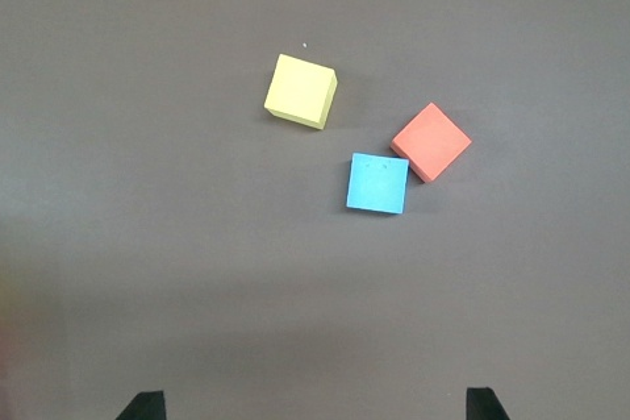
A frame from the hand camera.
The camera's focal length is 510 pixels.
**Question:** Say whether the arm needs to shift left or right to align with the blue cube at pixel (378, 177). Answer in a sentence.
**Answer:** In this image, the blue cube at pixel (378, 177) sits on the gripper's right.

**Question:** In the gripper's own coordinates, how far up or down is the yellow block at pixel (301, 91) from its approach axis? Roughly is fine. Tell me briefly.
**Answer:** Move 14 centimetres up.

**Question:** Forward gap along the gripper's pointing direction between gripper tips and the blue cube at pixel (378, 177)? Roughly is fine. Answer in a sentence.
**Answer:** Along the gripper's pointing direction, the blue cube at pixel (378, 177) lies ahead of the fingertips by 39 centimetres.

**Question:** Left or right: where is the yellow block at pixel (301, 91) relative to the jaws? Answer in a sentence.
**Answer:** To grasp the yellow block at pixel (301, 91), the jaws have to slide left.

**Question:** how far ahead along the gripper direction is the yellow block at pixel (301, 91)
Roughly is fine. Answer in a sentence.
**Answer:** To be level with the yellow block at pixel (301, 91), the gripper must still advance 41 centimetres.

